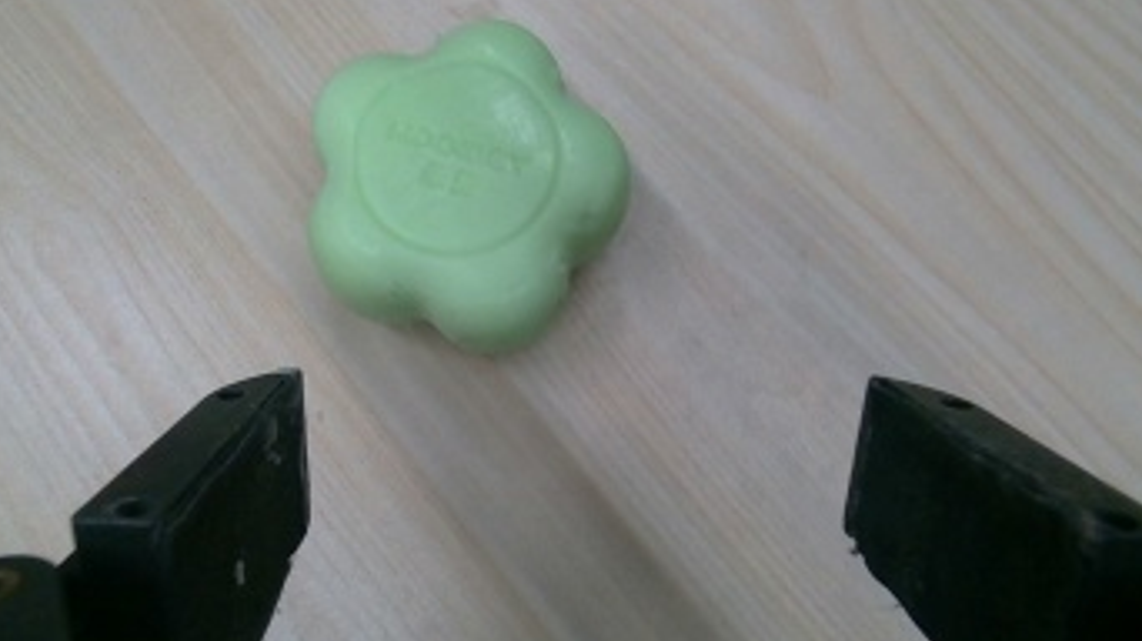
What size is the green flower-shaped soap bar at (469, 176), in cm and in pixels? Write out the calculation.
Physical size ≈ 6.3 cm
Opposite edges: (464, 345), (475, 24)
Size in pixels = √((475 - 464)² + (345 - 24)²) = 321 px
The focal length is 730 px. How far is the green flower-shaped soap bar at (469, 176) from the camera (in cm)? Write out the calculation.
Distance from the camera = focal length · physical size / size in pixels = 730 · 6.3 / 321 = 14.3 cm
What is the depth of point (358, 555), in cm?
15.8
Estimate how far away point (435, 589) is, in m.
0.157
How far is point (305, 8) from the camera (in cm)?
17.8
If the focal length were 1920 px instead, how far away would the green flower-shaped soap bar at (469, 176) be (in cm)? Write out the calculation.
Distance from the camera = focal length · physical size / size in pixels = 1920 · 6.3 / 321 = 37.7 cm
